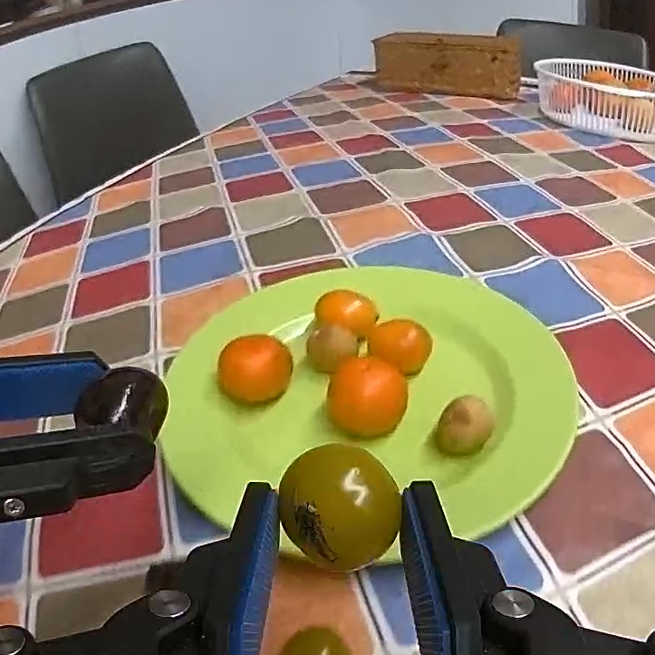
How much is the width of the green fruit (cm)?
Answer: 2.6 cm
